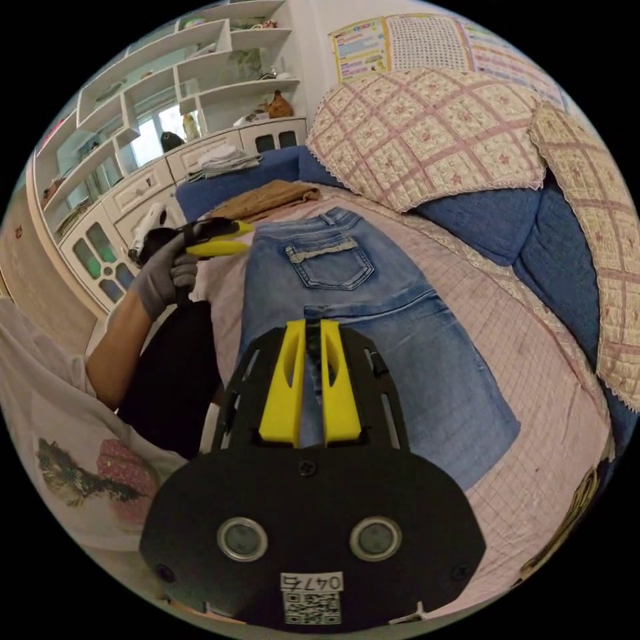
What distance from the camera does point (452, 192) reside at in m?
0.315

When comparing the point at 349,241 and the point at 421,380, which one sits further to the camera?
the point at 349,241

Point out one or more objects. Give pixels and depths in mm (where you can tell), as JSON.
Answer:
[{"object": "blue jeans", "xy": [373, 313], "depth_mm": 247}, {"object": "pink checked cover", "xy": [533, 373]}]

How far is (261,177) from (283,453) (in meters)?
1.030

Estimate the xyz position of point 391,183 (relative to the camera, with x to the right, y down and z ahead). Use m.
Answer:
(0.195, -0.405, 0.429)

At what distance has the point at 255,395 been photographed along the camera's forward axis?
7.2 centimetres

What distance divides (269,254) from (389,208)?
1.331 ft

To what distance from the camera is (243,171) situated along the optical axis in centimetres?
64.8

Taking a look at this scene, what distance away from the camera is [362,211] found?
0.485 meters

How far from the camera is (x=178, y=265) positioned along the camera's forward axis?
0.237m

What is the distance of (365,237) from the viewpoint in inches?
13.89

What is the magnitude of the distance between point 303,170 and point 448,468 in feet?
3.493

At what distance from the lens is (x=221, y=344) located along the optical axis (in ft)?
0.946

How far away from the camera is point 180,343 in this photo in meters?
0.284

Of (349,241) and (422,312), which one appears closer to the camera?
(422,312)

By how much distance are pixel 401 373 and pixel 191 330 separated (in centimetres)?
35.5

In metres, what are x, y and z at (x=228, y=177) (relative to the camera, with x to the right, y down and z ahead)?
(-0.430, -0.666, 0.630)

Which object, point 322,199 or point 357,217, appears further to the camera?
point 322,199
